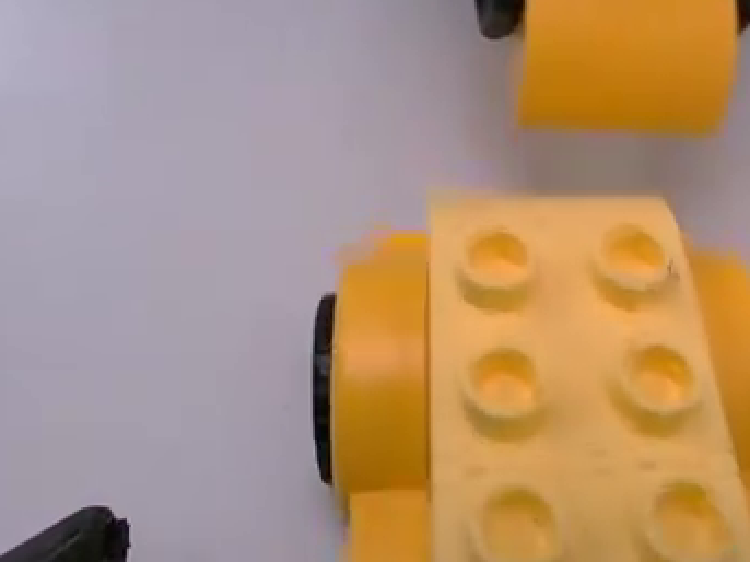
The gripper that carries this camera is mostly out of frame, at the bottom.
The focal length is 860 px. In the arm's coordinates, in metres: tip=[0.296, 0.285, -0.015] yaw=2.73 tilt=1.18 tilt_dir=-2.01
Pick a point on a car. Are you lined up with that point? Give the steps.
Car: at (552, 359)
Where the gripper would land, going straight down: (505, 554)
Gap right in the image ~ 0.005 m
Gap up in the image ~ 0.016 m
Image right, in the arm's axes = (cos(yaw), sin(yaw)) = (cos(2.73), sin(2.73)) = (-0.916, 0.400)
Image up, in the arm's axes = (-sin(yaw), cos(yaw)) = (-0.400, -0.916)
Move = gap right * image right + gap up * image up = 0.005 * (-0.916, 0.400) + 0.016 * (-0.400, -0.916) = (-0.011, -0.013) m
Target = tip + move = (0.296, 0.285) + (-0.011, -0.013) = (0.285, 0.272) m
Distance to move = sqrt((-0.011)**2 + (-0.013)**2) = 0.017 m
Lined up (within 0.02 m)? 0.017 < 0.02, so yes
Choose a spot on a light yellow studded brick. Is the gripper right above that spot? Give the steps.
Light yellow studded brick: at (569, 447)
Where the gripper would land, going straight down: (505, 554)
Gap right in the image ~ 0.006 m
Gap up in the image ~ 0.006 m
Image right, in the arm's axes = (cos(yaw), sin(yaw)) = (cos(2.73), sin(2.73)) = (-0.916, 0.400)
Image up, in the arm's axes = (-sin(yaw), cos(yaw)) = (-0.400, -0.916)
Move = gap right * image right + gap up * image up = 0.006 * (-0.916, 0.400) + 0.006 * (-0.400, -0.916) = (-0.008, -0.003) m
Target = tip + move = (0.296, 0.285) + (-0.008, -0.003) = (0.288, 0.282) m
Distance to move = sqrt((-0.008)**2 + (-0.003)**2) = 0.009 m
Lined up (within 0.02 m)? 0.009 < 0.02, so yes
